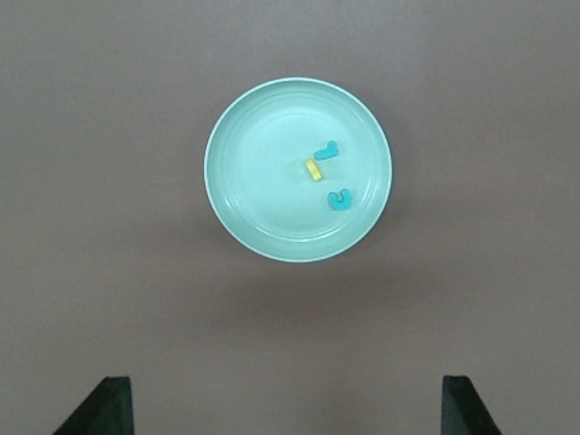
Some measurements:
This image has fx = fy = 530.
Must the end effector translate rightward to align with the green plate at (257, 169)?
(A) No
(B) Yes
(A) No
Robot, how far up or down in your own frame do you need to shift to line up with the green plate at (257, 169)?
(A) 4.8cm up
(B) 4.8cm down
(A) 4.8cm up
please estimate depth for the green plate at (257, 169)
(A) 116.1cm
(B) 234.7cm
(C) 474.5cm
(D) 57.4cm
(D) 57.4cm
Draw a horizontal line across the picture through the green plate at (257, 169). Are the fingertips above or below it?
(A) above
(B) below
(B) below
